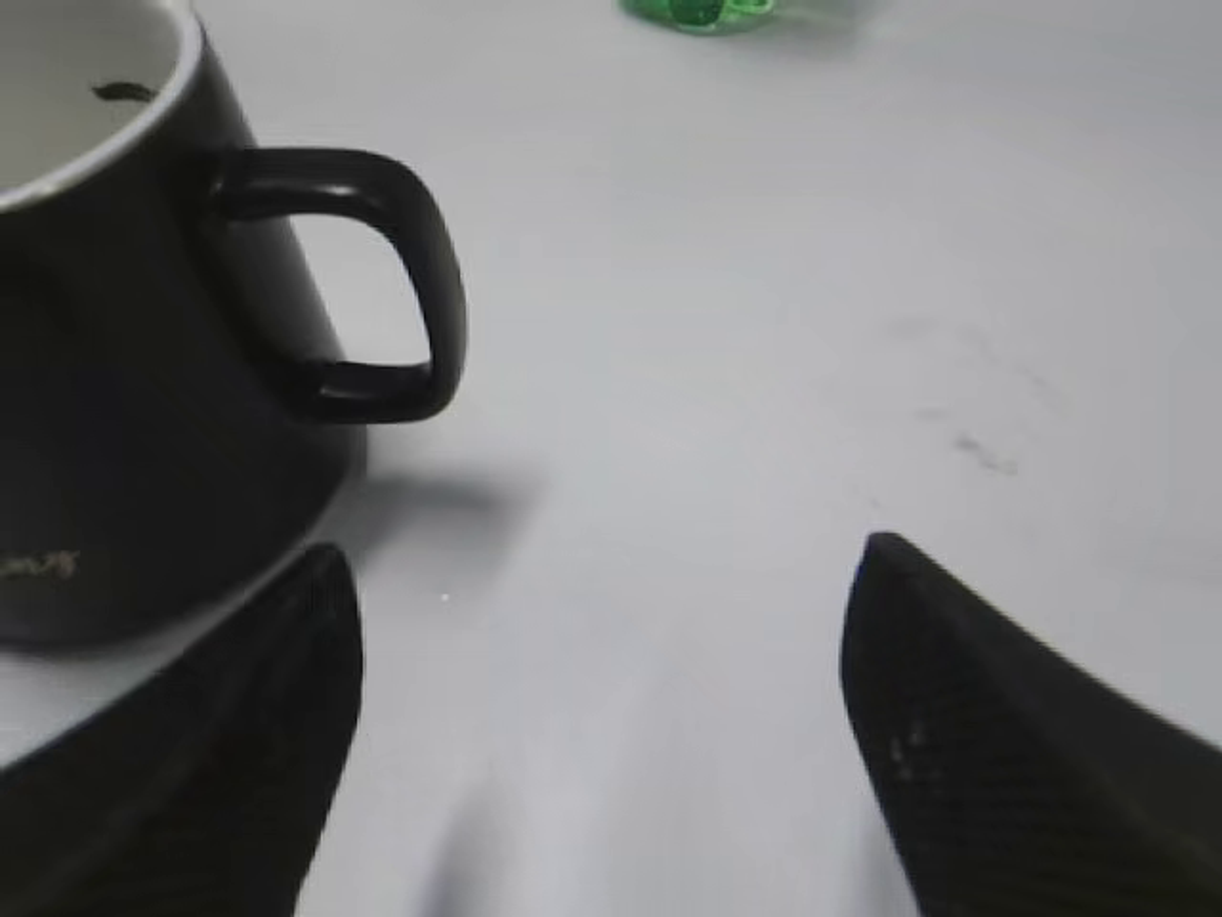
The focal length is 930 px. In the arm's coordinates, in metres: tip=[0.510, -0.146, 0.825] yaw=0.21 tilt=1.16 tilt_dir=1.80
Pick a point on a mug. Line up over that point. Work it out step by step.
Mug: pixel (184, 405)
Spot straight below the gripper: (613, 780)
Error right in the picture ≈ -0.064 m
Error up in the picture ≈ 0.037 m
Picture right, in the arm's axes = (cos(yaw), sin(yaw)) = (cos(0.21), sin(0.21)) = (0.978, 0.208)
Picture up, in the arm's axes = (-sin(yaw), cos(yaw)) = (-0.208, 0.978)
Move = error right · picture right + error up · picture up = -0.064 · (0.978, 0.208) + 0.037 · (-0.208, 0.978) = (-0.070, 0.023) m
Target = tip + move = (0.510, -0.146) + (-0.070, 0.023) = (0.440, -0.123) m
Distance to move = √((-0.070)² + 0.023²) = 0.074 m
Lined up before the move (within 0.02 m)? 0.074 ≥ 0.02, so no
